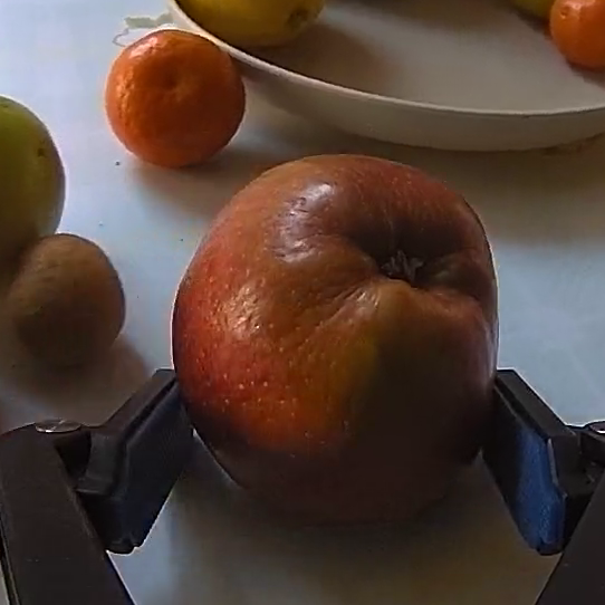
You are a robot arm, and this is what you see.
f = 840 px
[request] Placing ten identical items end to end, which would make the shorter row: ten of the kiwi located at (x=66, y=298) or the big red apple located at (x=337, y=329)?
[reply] the kiwi
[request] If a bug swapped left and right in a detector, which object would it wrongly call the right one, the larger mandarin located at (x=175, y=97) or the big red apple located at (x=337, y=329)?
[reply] the larger mandarin
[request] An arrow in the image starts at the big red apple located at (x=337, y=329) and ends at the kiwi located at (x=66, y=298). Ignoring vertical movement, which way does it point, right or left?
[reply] left
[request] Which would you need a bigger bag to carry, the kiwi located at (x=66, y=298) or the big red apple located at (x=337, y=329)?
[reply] the big red apple
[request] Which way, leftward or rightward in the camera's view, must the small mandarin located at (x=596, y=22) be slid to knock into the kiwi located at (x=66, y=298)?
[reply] leftward
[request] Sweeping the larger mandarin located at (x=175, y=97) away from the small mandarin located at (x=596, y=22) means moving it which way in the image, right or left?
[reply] left
